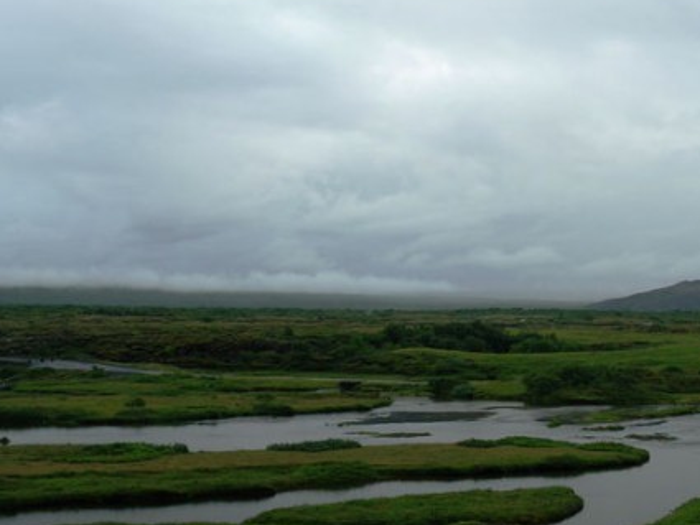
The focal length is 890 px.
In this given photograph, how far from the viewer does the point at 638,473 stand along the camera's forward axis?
167 ft

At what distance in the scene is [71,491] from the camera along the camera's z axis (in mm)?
46734

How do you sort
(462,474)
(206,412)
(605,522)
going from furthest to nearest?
(206,412), (462,474), (605,522)

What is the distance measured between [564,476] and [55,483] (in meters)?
27.5

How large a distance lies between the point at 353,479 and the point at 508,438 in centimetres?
1547

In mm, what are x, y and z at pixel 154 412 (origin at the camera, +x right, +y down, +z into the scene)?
(-16880, 13078, 80999)

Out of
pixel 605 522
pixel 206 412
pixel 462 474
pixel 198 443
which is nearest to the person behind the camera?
pixel 605 522

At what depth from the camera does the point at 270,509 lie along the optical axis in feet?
143

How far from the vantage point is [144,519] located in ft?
140

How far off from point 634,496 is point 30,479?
31.6 m

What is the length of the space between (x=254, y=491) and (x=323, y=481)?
12.3 feet

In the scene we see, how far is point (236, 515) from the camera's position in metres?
43.0

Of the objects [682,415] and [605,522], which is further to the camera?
[682,415]

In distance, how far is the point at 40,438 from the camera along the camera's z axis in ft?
231

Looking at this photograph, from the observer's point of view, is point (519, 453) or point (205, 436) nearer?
point (519, 453)

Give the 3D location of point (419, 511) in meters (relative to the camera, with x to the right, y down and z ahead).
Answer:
(3.20, 11.23, 40.54)

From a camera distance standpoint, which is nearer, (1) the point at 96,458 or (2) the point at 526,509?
(2) the point at 526,509

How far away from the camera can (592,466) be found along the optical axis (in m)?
53.0

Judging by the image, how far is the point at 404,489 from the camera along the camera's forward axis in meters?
48.2

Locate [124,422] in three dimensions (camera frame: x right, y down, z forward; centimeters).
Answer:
(-1863, 1334, 7788)

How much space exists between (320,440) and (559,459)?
18.1 metres

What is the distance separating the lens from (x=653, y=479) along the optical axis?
48.6 m

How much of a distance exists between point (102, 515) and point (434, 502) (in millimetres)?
15354
